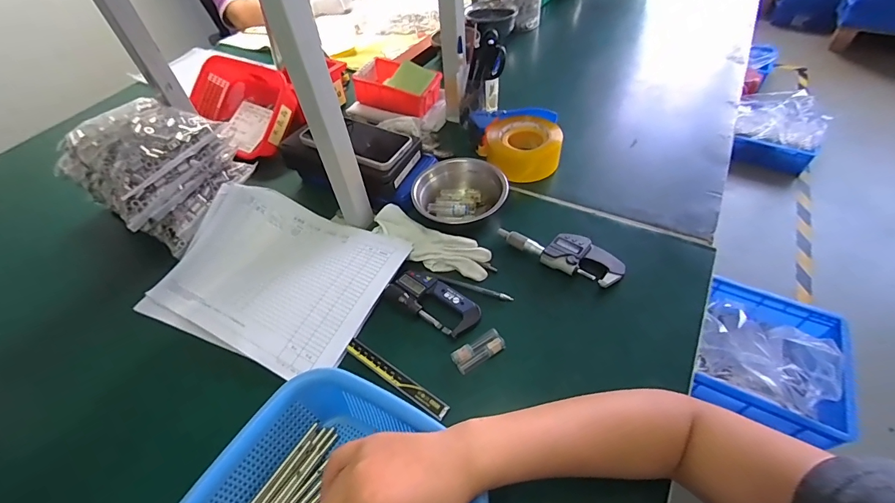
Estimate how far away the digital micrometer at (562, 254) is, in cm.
51.3
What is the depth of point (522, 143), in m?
0.616
